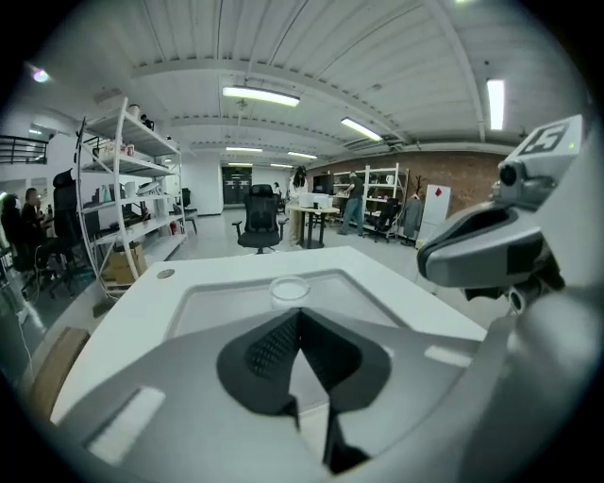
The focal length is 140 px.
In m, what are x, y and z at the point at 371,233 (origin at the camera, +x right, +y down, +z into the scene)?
(1.483, -0.160, 2.871)

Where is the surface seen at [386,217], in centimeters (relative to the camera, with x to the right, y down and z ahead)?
(142.2, -39.7, 218.2)

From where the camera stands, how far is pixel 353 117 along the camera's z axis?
1.806 m

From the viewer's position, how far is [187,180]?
350.0cm

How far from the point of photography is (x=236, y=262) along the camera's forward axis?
318mm

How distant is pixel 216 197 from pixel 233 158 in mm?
1426

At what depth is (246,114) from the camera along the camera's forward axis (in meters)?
1.879

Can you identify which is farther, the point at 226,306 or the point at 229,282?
the point at 229,282

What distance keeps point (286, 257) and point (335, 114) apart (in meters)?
2.650

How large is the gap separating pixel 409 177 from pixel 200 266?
11.333 ft

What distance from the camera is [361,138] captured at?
2.606 m

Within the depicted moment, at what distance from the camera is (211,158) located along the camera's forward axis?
3.719m

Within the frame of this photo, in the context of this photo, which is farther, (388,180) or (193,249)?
(388,180)

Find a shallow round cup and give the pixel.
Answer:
(290, 288)

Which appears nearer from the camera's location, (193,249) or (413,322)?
(413,322)

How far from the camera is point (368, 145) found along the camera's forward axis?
2563mm

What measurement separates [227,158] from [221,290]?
17.285 feet

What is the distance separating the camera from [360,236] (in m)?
2.707
